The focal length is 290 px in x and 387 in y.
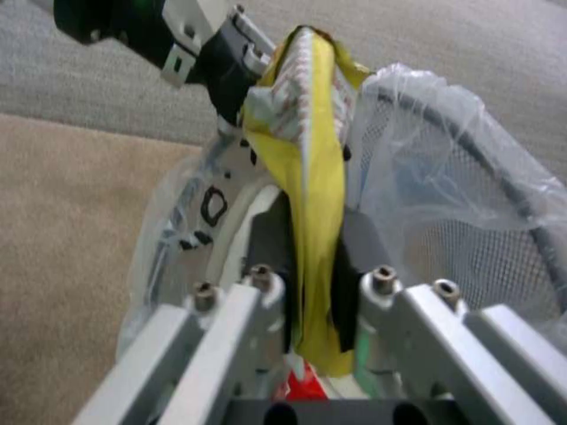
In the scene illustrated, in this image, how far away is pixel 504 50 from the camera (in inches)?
59.11

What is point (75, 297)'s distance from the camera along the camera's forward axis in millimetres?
436

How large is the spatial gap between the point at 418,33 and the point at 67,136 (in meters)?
1.436

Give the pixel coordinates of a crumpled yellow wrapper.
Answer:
[310,177]

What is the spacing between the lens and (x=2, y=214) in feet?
1.570

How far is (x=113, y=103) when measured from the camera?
27.20 inches

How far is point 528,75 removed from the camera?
4.554ft

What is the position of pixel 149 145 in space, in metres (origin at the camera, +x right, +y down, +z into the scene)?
(-0.301, -0.111, 0.633)

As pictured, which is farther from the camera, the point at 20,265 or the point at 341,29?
the point at 341,29

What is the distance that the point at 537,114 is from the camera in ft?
3.804

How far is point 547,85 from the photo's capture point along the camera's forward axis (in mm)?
1365

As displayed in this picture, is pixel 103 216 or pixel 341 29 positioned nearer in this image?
pixel 103 216

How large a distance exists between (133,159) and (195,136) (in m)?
0.149

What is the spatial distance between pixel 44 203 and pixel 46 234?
0.054 meters

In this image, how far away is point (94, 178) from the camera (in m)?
0.556

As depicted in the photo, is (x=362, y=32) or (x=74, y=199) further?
(x=362, y=32)

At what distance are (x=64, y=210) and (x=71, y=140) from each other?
5.88 inches

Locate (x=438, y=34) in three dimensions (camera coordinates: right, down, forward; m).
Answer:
(0.769, -0.663, 1.410)
